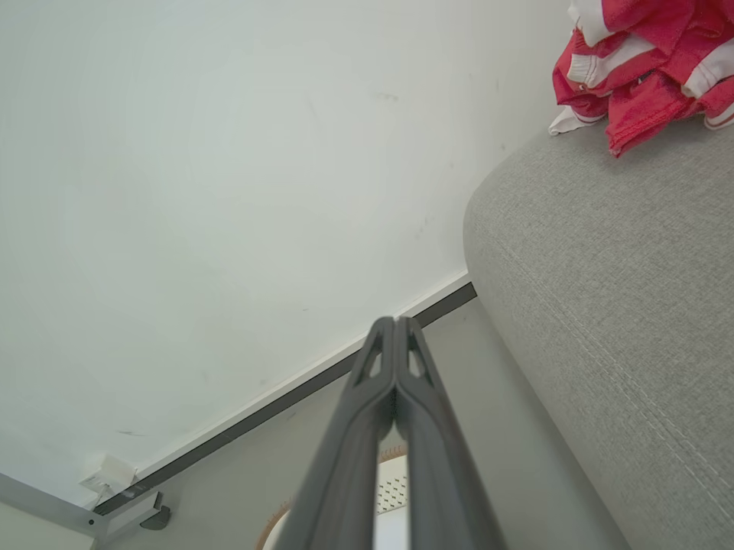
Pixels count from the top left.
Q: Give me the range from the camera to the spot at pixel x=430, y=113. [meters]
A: 0.619m from the camera.
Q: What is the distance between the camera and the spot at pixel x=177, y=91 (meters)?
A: Looks like 0.579m.
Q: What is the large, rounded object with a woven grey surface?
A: It appears to be part of an upholstered sofa or a similar seat.
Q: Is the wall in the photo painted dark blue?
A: No, it is white.
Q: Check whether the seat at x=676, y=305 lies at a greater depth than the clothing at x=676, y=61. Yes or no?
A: no
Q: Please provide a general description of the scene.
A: The camera looks past a dark grey gripper towards a pale wall and a grey floor. A grey upholstered piece of furniture stands on the right with crumpled fabric resting on it. Part of a rounded white object with small holes is visible at the bottom, behind the gripper.
